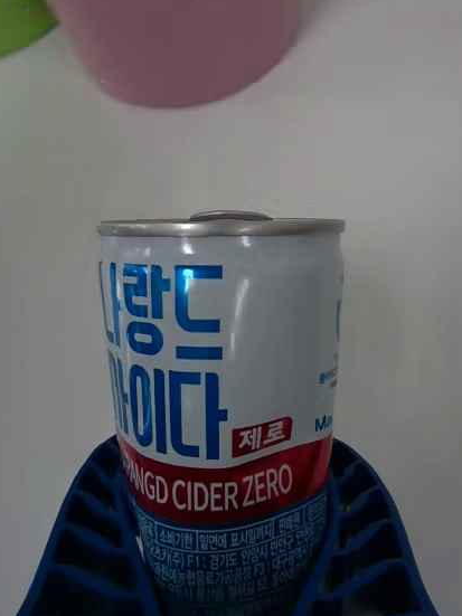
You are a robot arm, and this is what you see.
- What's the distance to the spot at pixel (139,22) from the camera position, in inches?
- It's 8.2 in away.
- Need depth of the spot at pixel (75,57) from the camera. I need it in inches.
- Maybe 11.9 in.
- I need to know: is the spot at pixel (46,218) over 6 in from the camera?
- Yes
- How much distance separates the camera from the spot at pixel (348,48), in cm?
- The spot at pixel (348,48) sits about 26.8 cm away.
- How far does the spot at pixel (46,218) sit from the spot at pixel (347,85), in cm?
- The distance is about 19.5 cm.
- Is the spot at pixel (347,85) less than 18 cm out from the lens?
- No
